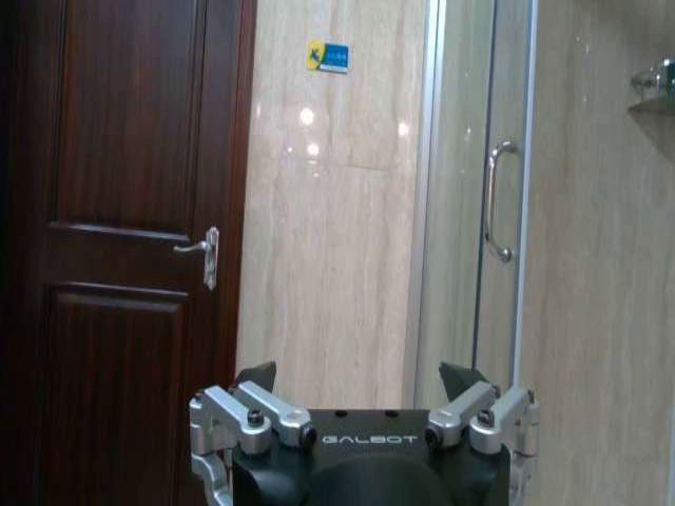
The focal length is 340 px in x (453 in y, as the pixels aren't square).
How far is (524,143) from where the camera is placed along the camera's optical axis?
0.580m

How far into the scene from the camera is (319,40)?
40.02 inches

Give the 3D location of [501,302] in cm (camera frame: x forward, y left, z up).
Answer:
(60.2, -29.0, -5.5)

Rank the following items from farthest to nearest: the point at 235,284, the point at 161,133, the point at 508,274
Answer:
1. the point at 161,133
2. the point at 235,284
3. the point at 508,274

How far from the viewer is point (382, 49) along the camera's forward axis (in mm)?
1027

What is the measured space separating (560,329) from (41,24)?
175.1 centimetres

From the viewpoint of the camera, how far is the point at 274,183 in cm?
100.3

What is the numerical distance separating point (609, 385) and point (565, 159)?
0.548m

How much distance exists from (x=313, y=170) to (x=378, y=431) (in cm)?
91.6

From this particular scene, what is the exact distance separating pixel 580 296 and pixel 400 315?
0.581 m

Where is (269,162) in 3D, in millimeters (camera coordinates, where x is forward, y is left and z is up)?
(1003, 199, 214)

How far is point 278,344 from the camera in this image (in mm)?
998

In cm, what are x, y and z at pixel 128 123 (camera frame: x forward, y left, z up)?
(107.5, 65.8, 32.2)

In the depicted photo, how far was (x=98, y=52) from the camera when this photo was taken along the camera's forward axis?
1.069 metres

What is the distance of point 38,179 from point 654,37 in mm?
1966

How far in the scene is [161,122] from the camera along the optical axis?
1.079m

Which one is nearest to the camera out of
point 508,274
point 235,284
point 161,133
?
point 508,274

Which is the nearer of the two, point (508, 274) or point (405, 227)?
point (508, 274)

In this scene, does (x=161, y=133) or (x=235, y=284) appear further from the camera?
(x=161, y=133)

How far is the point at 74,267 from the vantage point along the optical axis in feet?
3.485

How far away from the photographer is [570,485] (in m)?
1.050

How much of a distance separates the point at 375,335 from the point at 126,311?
779 millimetres
